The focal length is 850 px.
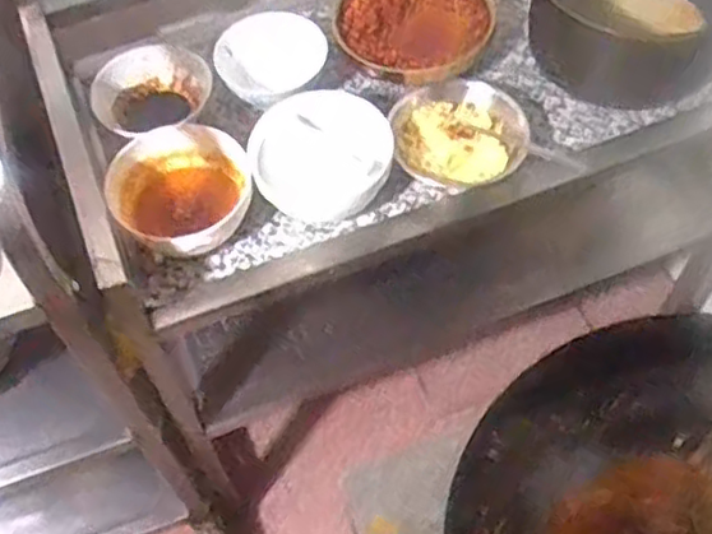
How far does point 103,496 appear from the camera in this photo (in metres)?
1.188

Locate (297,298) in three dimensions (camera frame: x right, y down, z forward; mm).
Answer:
(-75, 41, 1085)

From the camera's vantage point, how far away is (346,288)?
1.104m

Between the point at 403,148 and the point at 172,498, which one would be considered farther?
the point at 172,498

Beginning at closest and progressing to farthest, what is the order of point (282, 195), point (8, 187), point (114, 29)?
point (8, 187) → point (282, 195) → point (114, 29)

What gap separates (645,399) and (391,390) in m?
0.749

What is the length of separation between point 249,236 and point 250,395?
0.968ft

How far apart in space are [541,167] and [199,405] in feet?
1.716

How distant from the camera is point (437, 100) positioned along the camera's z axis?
93.3 centimetres

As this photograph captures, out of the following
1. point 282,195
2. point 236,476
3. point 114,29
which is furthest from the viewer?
point 236,476

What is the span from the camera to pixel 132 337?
104.0cm

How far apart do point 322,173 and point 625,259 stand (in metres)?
0.518

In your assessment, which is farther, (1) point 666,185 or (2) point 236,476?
(2) point 236,476

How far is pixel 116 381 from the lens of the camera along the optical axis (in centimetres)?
107.1

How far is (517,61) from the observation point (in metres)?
1.012

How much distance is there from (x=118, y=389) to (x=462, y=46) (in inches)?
23.55

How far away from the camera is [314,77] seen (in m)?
0.957

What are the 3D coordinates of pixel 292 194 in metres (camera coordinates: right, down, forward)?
(-0.066, -0.076, 0.884)

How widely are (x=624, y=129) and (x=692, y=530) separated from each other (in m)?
0.468

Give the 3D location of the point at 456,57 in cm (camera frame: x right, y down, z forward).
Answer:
(11.2, -23.5, 95.2)

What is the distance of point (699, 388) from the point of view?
68.3 cm

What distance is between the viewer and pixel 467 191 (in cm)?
90.1

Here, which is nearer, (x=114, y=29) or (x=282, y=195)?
(x=282, y=195)
